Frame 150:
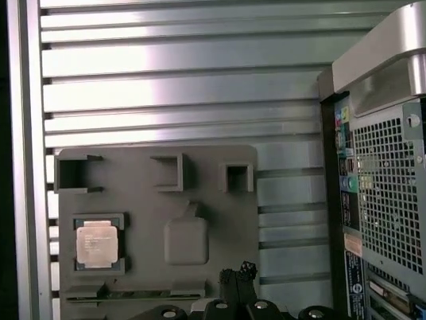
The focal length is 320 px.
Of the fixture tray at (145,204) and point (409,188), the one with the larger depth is the fixture tray at (145,204).
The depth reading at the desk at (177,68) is 35.8 cm.
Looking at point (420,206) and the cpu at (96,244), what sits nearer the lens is point (420,206).
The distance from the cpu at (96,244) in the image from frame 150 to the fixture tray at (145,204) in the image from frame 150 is 6.5 cm.
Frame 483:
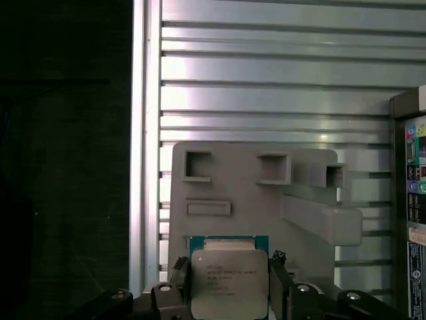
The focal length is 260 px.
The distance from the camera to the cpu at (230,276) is 14.6 cm.
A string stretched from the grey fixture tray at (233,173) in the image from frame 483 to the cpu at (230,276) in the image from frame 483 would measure 20.2 cm.
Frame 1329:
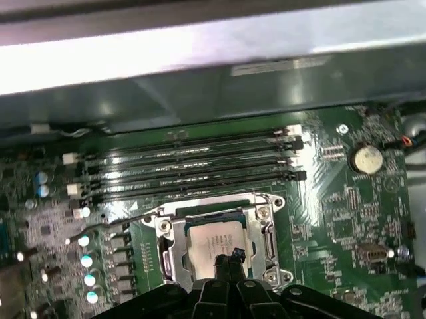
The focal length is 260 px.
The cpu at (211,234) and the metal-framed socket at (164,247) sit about 3.6 cm from each other.
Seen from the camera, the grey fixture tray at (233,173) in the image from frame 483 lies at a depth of 34.2 cm.
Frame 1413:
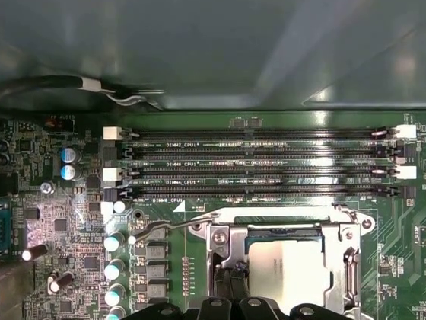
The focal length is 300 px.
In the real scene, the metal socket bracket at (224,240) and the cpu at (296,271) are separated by 4.2 cm, point to point.
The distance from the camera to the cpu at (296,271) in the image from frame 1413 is 16.0 cm.
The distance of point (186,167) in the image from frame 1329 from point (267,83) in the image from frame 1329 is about 10.0 cm.
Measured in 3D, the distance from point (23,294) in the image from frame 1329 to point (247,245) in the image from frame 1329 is 16.7 cm.
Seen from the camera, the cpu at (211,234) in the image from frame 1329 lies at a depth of 18.3 cm.
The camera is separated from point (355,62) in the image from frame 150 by 25.6 cm.
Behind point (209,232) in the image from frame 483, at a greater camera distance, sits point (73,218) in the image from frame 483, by 79.1 cm.
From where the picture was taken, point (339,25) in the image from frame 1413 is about 7.3 cm away.
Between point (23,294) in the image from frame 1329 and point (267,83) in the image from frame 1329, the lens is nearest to point (267,83) in the image from frame 1329.
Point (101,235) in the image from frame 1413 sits 16.7 cm from the camera.
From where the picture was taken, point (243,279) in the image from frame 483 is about 14.6 cm away.
